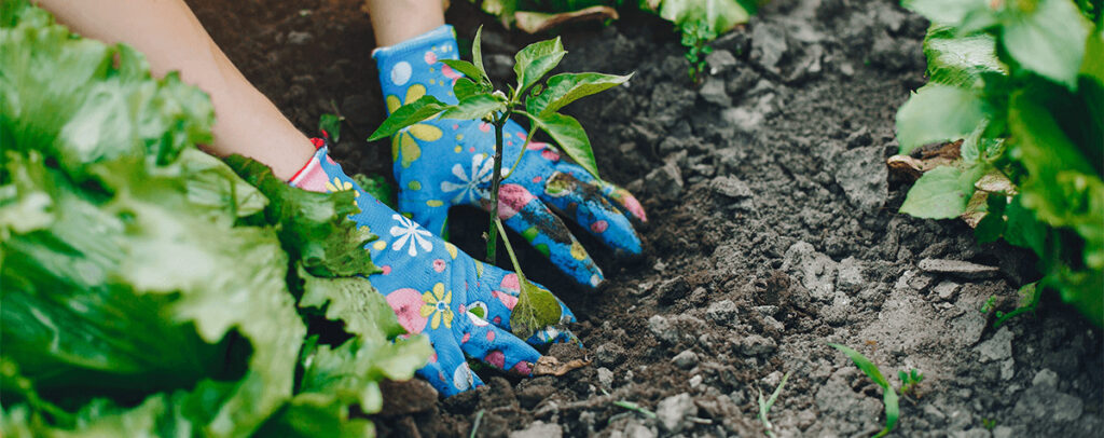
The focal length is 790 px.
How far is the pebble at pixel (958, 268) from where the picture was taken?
Around 50.5 centimetres.
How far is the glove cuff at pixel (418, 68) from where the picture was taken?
Around 62.1 centimetres.
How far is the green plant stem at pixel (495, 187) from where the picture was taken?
Around 52.4 centimetres.
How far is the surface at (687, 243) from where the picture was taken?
Around 60.4 centimetres.
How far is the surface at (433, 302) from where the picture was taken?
Around 52.0 centimetres.
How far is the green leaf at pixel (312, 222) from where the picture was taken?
Around 44.6 centimetres.
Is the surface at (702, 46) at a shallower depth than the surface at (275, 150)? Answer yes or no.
No.
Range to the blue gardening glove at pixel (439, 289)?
The camera is 52.6 centimetres from the blue gardening glove at pixel (439, 289).
